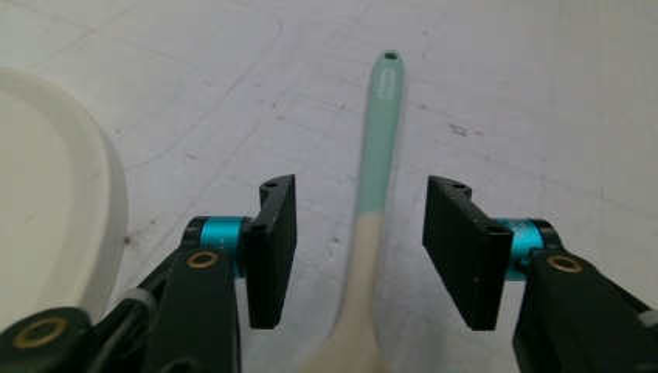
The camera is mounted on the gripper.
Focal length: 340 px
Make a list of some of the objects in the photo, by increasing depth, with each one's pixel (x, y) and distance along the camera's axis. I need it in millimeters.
- green and beige spatula: [351, 347]; 101 mm
- white plate: [64, 193]; 117 mm

